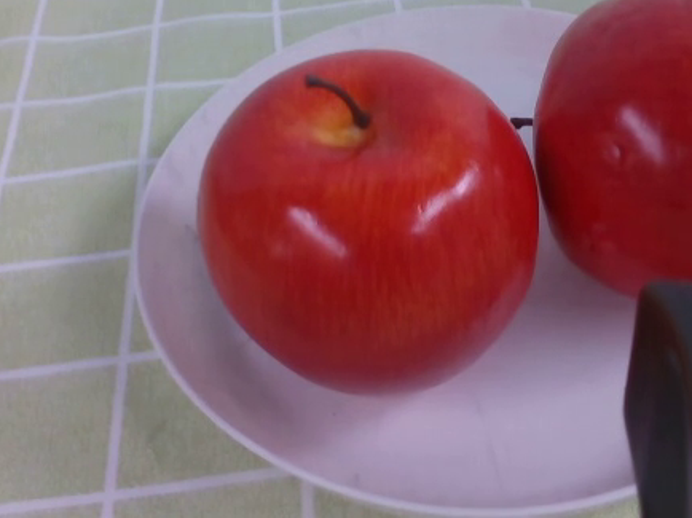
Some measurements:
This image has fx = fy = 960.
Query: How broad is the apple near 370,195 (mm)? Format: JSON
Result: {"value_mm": 78}
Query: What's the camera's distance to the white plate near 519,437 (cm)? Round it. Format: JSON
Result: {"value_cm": 23}
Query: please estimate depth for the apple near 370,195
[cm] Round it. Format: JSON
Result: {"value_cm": 20}
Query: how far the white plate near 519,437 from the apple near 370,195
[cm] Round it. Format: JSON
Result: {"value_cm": 8}
